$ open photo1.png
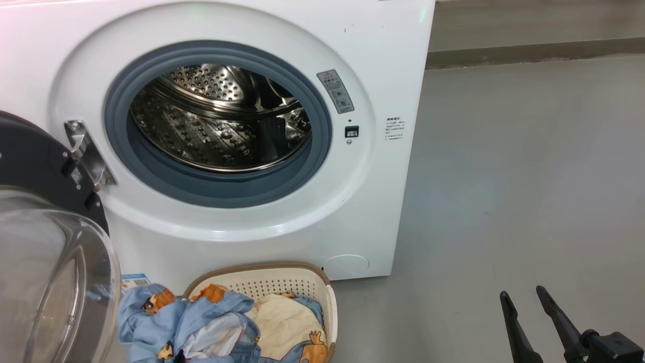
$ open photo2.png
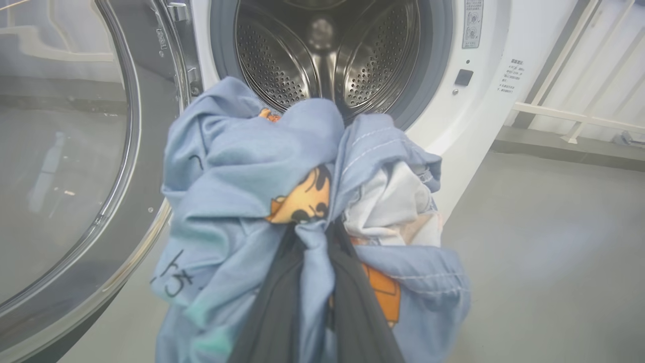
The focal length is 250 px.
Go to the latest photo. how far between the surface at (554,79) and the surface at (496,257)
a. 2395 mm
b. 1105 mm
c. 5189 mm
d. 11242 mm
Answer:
b
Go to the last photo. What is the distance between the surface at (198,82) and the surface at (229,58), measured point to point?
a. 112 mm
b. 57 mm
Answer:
b
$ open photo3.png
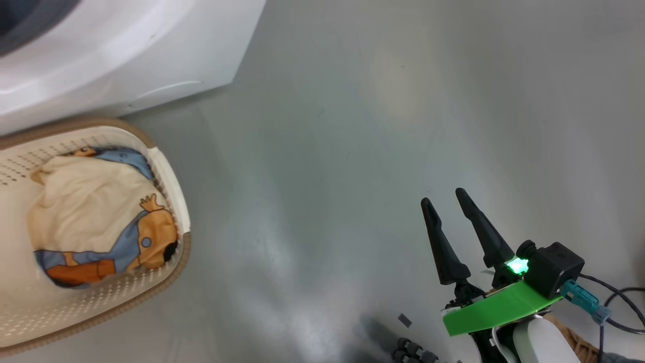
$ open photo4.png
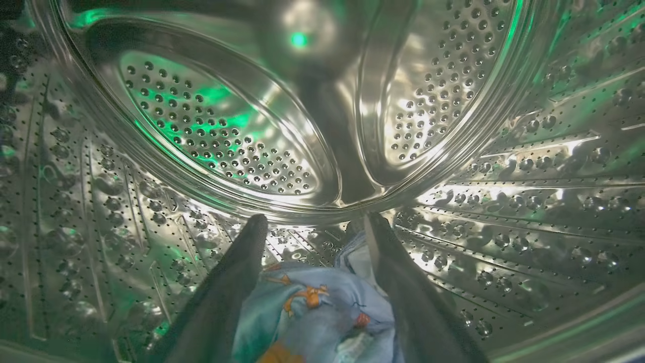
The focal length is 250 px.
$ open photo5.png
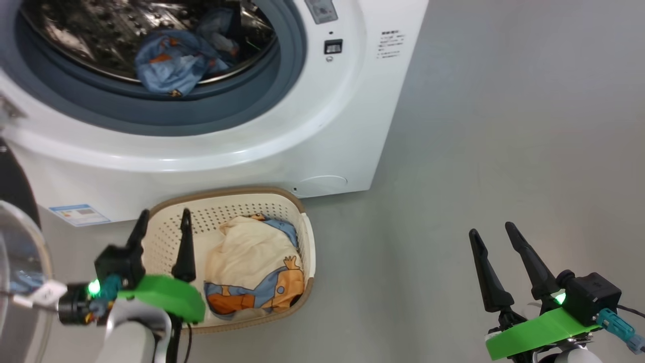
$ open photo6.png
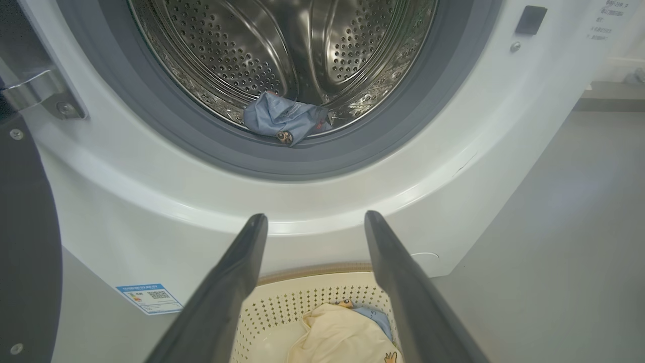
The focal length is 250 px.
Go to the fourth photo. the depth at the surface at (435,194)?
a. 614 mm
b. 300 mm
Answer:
b
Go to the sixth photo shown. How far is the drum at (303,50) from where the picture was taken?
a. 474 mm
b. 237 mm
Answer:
a
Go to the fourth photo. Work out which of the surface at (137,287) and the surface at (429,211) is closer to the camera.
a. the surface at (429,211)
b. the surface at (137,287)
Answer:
b
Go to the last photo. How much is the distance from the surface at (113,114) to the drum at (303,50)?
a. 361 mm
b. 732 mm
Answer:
a
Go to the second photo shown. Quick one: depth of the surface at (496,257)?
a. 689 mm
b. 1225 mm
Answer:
a
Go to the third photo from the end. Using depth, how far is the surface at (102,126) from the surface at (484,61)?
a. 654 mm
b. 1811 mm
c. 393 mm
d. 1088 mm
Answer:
c
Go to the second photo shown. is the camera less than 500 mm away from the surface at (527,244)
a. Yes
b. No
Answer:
b
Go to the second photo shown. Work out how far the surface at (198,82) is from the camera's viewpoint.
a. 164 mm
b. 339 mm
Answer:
b
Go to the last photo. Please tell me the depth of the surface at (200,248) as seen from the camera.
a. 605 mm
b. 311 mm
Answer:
b
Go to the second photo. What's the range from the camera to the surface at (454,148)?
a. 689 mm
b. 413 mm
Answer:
b
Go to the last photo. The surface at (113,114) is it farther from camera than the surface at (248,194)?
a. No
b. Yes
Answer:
a
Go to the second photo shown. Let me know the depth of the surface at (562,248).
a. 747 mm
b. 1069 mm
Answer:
a
